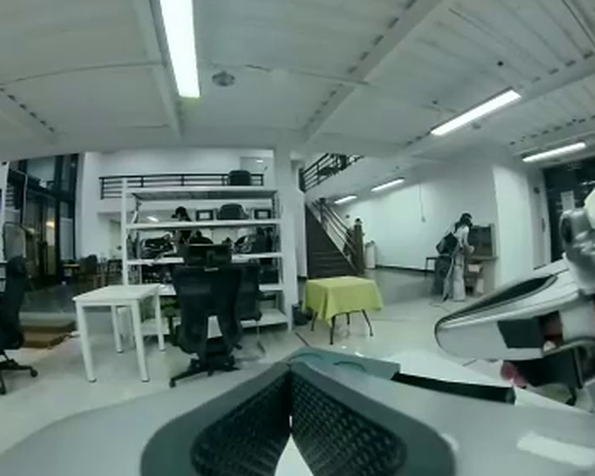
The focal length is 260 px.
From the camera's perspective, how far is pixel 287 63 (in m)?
2.339

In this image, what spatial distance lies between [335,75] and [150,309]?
3757 millimetres

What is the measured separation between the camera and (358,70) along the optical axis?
94.13 inches

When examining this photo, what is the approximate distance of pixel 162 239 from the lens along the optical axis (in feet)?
9.741

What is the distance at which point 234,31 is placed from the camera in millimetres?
1818

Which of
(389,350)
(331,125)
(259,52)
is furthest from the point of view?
(331,125)

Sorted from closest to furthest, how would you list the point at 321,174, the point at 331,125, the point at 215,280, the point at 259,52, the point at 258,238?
1. the point at 215,280
2. the point at 259,52
3. the point at 258,238
4. the point at 331,125
5. the point at 321,174

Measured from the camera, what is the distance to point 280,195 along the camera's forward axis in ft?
12.118

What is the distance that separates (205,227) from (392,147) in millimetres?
3676

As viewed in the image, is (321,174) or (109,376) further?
(321,174)

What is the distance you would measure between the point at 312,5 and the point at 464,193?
4.709m

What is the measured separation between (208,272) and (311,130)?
2857mm

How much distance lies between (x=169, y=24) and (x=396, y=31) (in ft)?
5.841

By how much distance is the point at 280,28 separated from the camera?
1.843 m

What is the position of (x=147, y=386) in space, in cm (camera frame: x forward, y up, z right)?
(179.4, -124.6, -125.5)

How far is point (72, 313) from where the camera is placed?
318.0 cm

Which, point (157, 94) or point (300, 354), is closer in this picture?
point (300, 354)

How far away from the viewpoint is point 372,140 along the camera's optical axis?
174.60 inches

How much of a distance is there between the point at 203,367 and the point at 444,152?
572.4cm

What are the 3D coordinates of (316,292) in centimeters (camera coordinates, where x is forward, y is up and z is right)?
(299.1, -64.5, 22.2)

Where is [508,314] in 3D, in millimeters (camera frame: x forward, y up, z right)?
(120, -43, 120)

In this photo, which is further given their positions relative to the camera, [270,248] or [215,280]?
[270,248]

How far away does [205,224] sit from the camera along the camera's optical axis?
9.795 ft
